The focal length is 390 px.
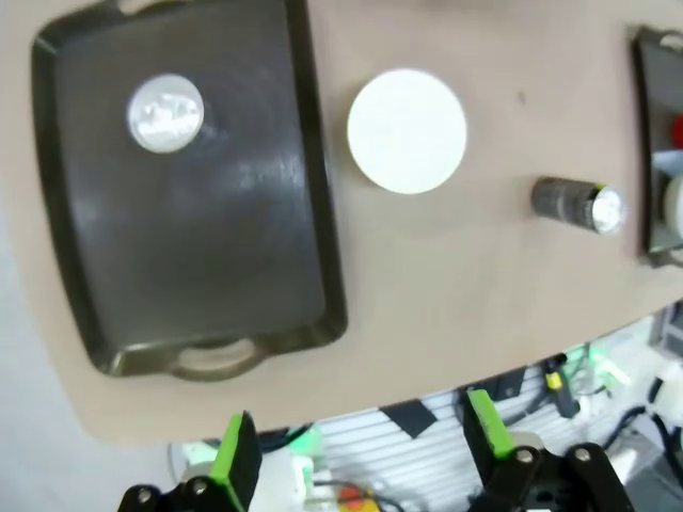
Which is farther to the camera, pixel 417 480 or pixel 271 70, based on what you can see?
pixel 417 480

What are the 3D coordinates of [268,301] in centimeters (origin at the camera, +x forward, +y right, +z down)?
(40.0, -6.7, 3.9)

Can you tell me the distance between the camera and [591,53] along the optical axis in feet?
1.367

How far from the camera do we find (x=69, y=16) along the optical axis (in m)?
0.257

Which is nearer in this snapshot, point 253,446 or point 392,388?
point 253,446

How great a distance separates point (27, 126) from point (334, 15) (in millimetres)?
329

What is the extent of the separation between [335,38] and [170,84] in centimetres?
20.2

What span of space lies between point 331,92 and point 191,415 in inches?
15.36

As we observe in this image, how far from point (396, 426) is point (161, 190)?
621mm

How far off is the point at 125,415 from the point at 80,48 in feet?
1.318

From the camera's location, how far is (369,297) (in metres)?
0.434

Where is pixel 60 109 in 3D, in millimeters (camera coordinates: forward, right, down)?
(286, -262, -149)

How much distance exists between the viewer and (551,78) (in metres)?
0.413

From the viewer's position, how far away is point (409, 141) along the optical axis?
0.349m

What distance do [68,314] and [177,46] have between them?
292 millimetres

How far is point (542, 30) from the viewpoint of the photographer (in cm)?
38.7

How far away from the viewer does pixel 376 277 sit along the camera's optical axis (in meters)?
0.430

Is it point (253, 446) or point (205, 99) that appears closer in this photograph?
point (253, 446)

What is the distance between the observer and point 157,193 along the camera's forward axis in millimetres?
335

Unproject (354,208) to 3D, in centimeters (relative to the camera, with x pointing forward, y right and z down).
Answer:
(39.7, 2.3, -5.8)

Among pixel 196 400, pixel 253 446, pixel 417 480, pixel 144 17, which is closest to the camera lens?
pixel 253 446

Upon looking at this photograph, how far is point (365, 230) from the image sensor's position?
40.9cm

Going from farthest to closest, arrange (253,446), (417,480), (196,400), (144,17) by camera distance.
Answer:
(417,480) > (196,400) > (144,17) > (253,446)
